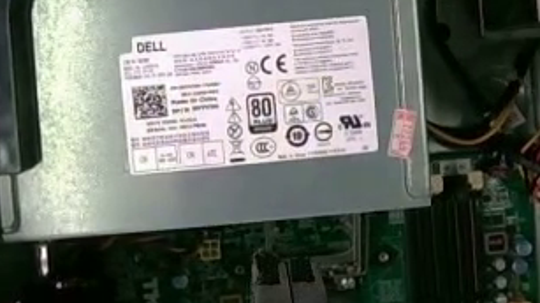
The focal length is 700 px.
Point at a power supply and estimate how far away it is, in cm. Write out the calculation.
Pixel: (211, 106)
Edge pixels: (39, 114), (418, 80)
Apparent size = sqrt((418 - 39)^2 + (114 - 80)^2) = 381 px
Physical size ≈ 11.8 cm
Depth = focal length * physical size / apparent size = 700 * 11.8 / 381 = 21.7 cm
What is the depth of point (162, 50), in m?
0.215
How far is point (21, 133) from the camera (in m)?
0.206
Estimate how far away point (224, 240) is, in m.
0.358
